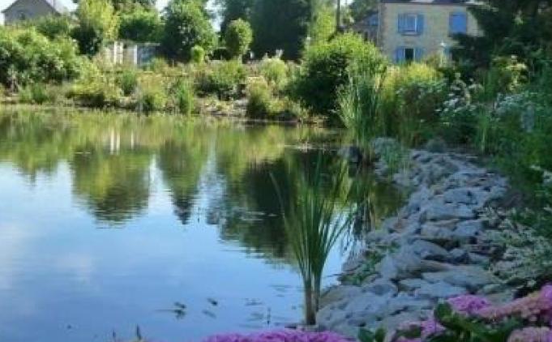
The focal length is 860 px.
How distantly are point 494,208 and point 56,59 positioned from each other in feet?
79.3

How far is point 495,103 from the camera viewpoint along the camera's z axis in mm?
11779

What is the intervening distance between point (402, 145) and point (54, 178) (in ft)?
16.4

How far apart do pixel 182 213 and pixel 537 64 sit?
39.3ft

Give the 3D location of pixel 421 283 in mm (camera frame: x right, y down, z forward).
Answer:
(801, 619, 4852)

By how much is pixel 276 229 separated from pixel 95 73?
21.9 meters

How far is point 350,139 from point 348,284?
8791 mm

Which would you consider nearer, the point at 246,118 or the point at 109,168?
the point at 109,168

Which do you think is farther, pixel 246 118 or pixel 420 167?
pixel 246 118

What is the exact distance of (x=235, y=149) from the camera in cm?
1477

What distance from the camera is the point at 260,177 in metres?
11.1

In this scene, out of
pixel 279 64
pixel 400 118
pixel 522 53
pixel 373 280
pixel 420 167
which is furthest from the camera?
pixel 279 64

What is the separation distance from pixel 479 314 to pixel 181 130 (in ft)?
54.8

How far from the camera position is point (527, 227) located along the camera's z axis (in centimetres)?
441

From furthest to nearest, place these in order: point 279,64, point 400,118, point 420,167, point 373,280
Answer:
point 279,64 > point 400,118 > point 420,167 > point 373,280

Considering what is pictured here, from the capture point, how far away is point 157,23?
4087 centimetres

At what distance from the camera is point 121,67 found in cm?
2975

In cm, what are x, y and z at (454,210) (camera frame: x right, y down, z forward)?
(143, 32, 711)

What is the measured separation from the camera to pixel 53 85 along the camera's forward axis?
27.9 meters

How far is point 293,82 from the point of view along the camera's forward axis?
20.3m

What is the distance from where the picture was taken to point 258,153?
1409cm

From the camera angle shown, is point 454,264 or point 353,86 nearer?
point 454,264

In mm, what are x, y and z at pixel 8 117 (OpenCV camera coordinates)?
(-6622, -1334, 21010)
